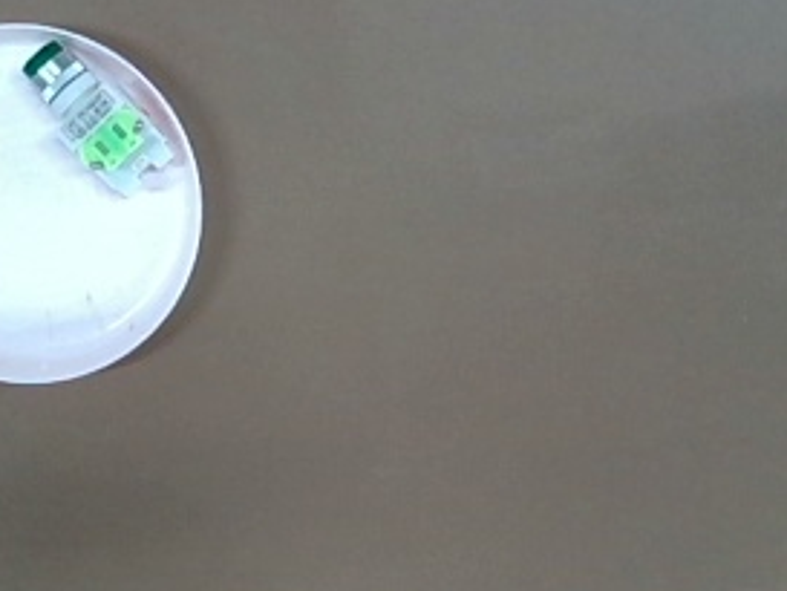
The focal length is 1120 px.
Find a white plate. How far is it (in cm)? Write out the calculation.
Location: (10, 263)
Opposite edges: (23, 27), (23, 381)
Span in the image = 381 - 27 = 354 px
True span ≈ 18.4 cm
Depth = focal length · true span / span in the image = 1120 · 18.4 / 354 = 58.2 cm
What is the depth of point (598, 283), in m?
0.58
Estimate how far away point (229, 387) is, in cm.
59.4
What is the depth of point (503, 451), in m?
0.59
